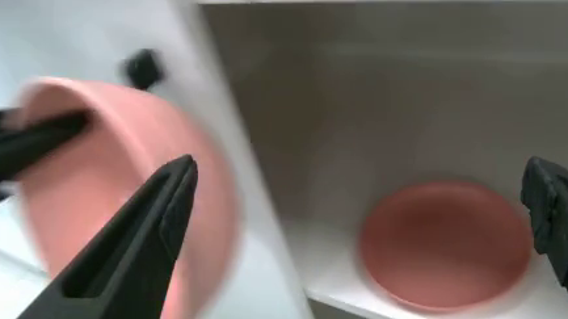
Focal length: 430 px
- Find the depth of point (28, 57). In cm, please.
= 36.3
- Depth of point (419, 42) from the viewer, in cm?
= 69.5
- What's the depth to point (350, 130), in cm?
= 60.5
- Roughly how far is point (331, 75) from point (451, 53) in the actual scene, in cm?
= 20.1
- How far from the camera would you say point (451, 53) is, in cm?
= 67.2
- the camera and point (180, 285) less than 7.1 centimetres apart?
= No.
